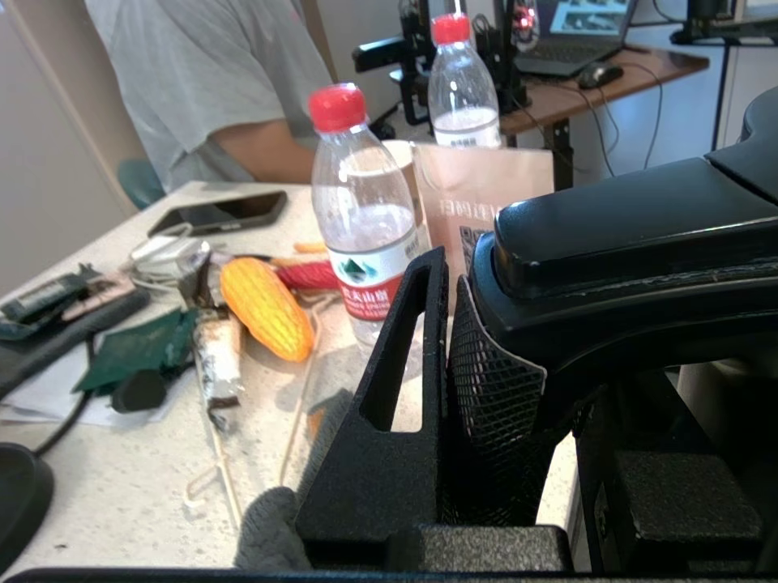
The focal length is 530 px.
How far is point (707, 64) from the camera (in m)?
1.12
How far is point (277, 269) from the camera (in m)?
0.55
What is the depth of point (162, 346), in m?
0.44
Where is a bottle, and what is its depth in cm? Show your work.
Pixel: (462, 91)
Edges: (428, 85), (491, 79)
Apparent size = √((491 − 428)² + (85 − 79)²) = 63 px
Physical size ≈ 5.7 cm
Distance from the camera = focal length × physical size / apparent size = 530 × 5.7 / 63 = 48.0 cm
